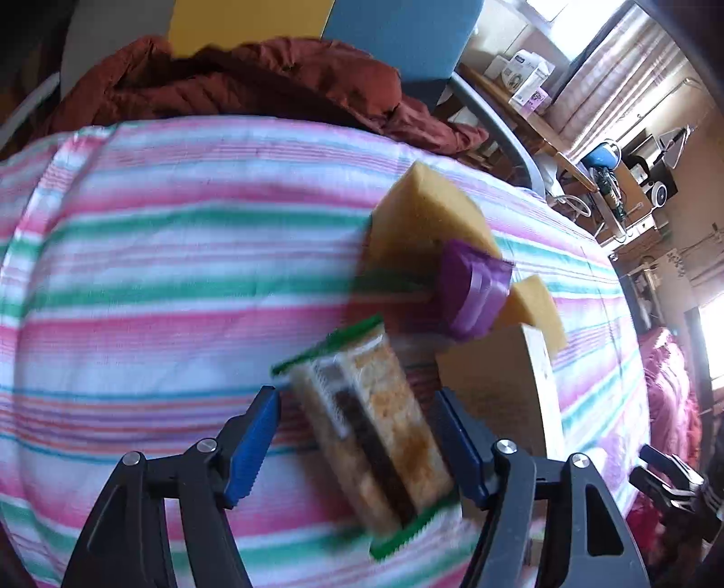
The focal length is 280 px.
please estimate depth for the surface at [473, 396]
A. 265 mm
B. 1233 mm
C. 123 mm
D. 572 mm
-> C. 123 mm
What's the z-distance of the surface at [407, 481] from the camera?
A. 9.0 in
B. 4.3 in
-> B. 4.3 in
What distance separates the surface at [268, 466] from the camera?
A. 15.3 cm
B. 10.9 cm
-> B. 10.9 cm
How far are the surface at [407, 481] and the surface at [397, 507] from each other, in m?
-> 0.014 m
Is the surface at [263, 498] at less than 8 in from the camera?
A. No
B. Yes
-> B. Yes
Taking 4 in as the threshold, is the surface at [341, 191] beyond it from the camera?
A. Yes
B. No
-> A. Yes
